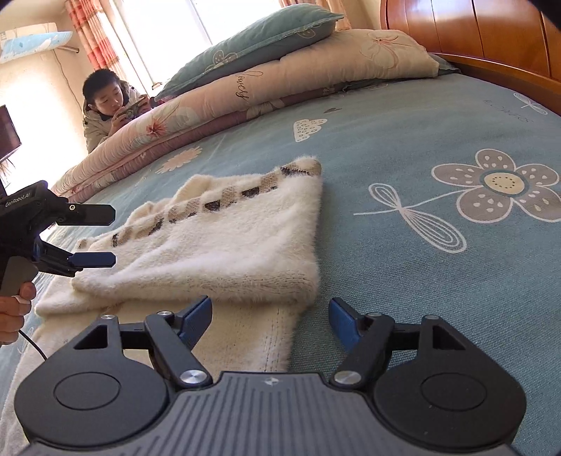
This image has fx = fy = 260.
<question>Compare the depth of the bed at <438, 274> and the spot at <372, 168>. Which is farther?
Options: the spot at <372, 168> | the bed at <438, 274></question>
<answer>the spot at <372, 168></answer>
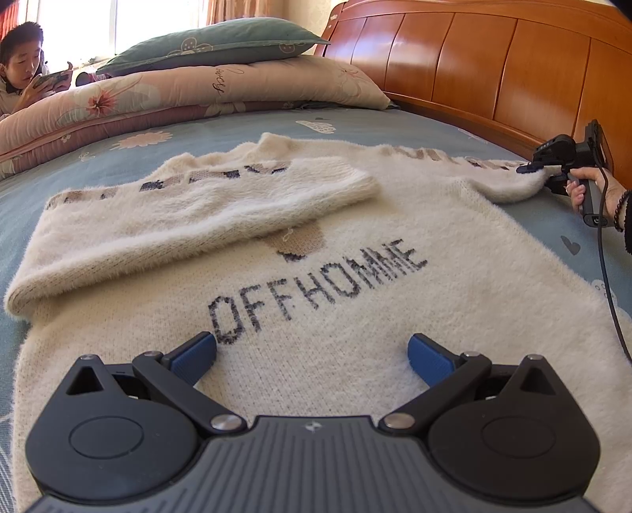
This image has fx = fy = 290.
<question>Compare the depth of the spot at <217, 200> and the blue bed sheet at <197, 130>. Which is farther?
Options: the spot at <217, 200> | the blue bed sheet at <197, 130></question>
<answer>the blue bed sheet at <197, 130></answer>
